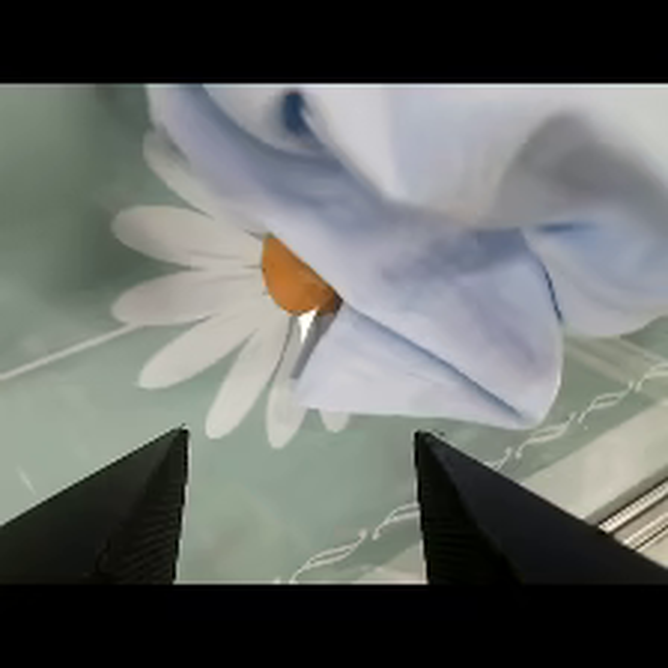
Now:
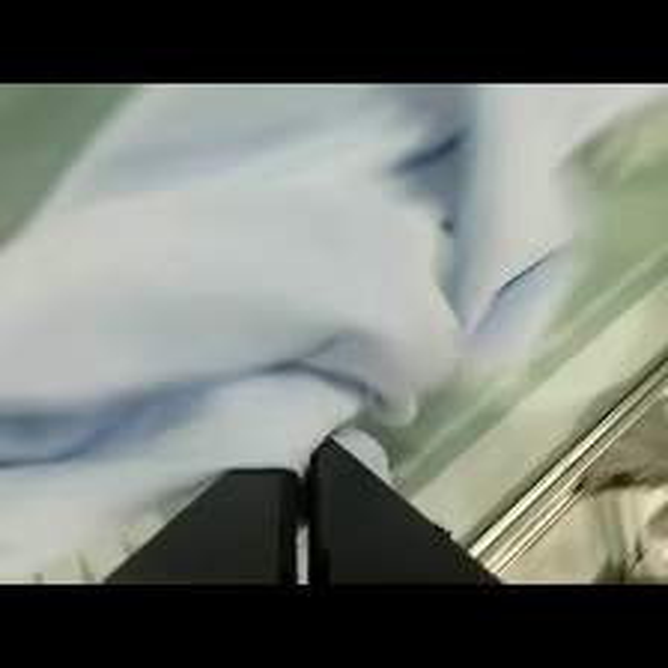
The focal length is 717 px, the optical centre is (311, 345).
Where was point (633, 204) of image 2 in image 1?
out of view
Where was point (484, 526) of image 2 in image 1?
[626, 505]
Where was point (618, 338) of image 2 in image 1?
out of view
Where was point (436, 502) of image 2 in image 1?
[598, 463]
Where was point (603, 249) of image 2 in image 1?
out of view
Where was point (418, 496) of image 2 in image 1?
[587, 451]
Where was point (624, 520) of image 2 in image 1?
out of view
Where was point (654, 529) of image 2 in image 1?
out of view
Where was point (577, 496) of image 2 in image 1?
out of view
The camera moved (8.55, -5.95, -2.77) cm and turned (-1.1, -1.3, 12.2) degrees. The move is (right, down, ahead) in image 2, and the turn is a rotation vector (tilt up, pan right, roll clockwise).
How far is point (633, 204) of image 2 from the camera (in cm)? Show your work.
Match in image 1: out of view, so can't triangulate
Estimated depth: about 36.6 cm
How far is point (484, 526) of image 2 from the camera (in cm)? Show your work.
Match in image 1: (626, 505)
Lens distortion: small
Corrected for the turn = (626, 505) rotated by (1.1, 1.3, -12.2) degrees = (670, 420)
Disparity in x = 670 - 484 = 186 px
Pixels from centre = 670 - 311 = 359 px
Depth = (focal length * move right - pixels from centre * move ahead) / disparity = (717 * 8.55 - 359 * (-2.77)) / 186 = (6130.35 - (-994.43)) / 186 = 7124.78 / 186 = 38.3 cm
